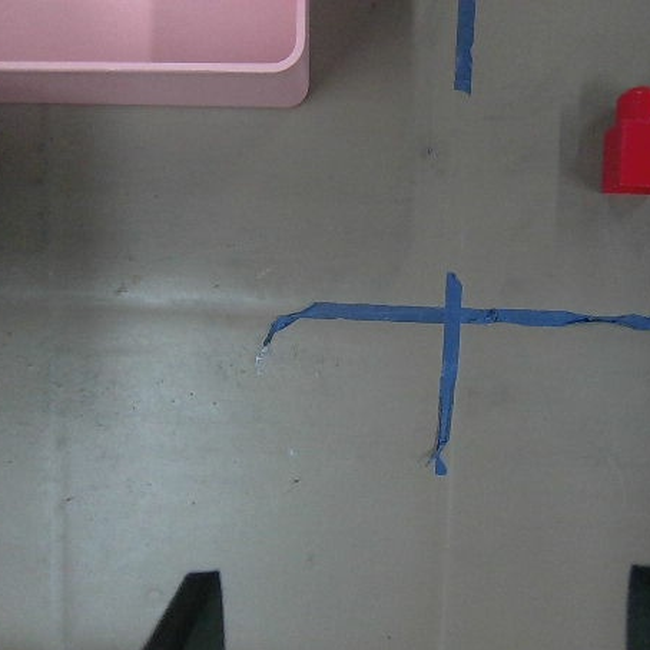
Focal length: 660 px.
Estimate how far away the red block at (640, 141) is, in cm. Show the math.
Actual size ≈ 6.1 cm
Endpoints: (638, 194), (643, 86)
Apparent size = sqrt((643 - 638)^2 + (194 - 86)^2) = 108 px
Distance from the camera = focal length * actual size / apparent size = 660 * 6.1 / 108 = 37.3 cm
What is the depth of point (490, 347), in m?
0.42
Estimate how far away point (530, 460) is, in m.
0.42
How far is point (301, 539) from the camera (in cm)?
42.9
